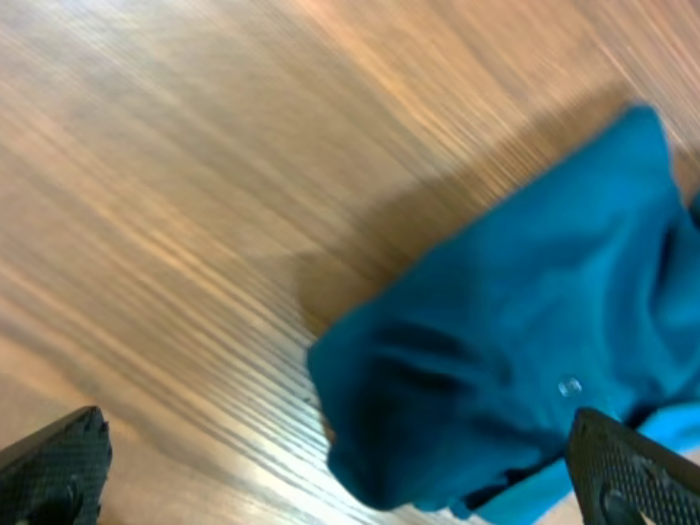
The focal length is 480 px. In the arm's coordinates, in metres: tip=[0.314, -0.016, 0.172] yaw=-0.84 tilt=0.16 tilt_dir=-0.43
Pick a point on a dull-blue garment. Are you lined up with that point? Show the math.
Dull-blue garment: at (595, 301)
Going straight down, the gripper lands at: (293, 197)
Error right in the image ≈ 0.167 m
Error up in the image ≈ -0.053 m
Image right, in the arm's axes = (cos(yaw), sin(yaw)) = (cos(-0.84), sin(-0.84)) = (0.667, -0.745)
Image up, in the arm's axes = (-sin(yaw), cos(yaw)) = (0.745, 0.667)
Move = error right × image right + error up × image up = 0.167 × (0.667, -0.745) + (-0.053) × (0.745, 0.667) = (0.072, -0.160) m
Goal = tip + move = (0.314, -0.016) + (0.072, -0.160) = (0.386, -0.176) m
Distance to move = √(0.072² + (-0.160)²) = 0.175 m
Lined up (within 0.02 m)? 0.175 ≥ 0.02, so no
